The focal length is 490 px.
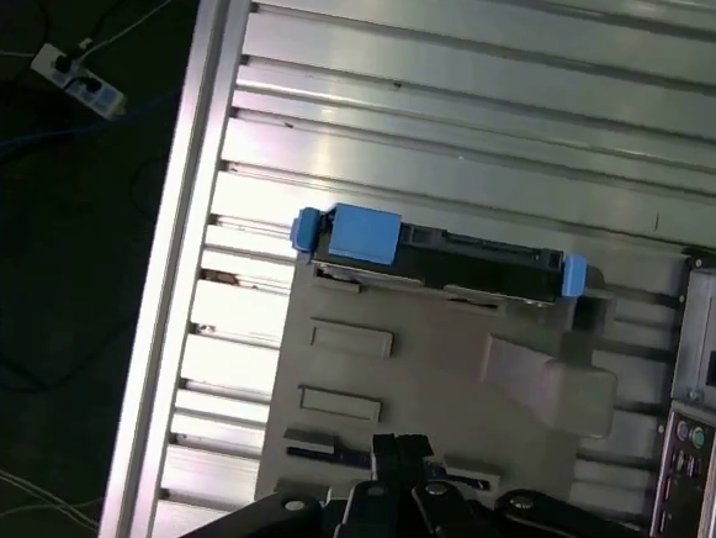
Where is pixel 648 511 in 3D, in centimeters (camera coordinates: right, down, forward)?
(21.0, 17.5, 34.6)

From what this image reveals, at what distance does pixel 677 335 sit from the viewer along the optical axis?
0.349 meters

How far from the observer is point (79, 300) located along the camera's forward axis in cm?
119.7

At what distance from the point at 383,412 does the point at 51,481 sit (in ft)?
4.001

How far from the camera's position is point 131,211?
3.945 ft

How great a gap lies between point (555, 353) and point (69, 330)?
47.40 inches

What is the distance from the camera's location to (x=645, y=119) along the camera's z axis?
1.163ft

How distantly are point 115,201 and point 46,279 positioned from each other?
0.253m

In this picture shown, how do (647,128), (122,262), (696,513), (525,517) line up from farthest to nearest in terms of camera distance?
1. (122,262)
2. (647,128)
3. (696,513)
4. (525,517)

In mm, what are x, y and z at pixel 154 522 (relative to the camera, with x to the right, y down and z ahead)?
(-146, 182, 349)

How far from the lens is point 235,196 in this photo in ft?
1.171

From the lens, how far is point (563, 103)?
1.168 feet

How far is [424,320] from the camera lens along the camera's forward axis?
13.47 inches

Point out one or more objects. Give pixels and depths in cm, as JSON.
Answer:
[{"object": "disk", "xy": [443, 265], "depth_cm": 19.8}, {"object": "fixture block", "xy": [443, 363], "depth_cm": 34.2}, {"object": "power strip", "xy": [79, 78], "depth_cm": 117.6}]

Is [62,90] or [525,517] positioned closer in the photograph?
[525,517]

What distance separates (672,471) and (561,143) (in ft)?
0.790

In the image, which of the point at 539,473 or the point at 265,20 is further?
the point at 265,20

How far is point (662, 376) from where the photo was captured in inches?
13.73
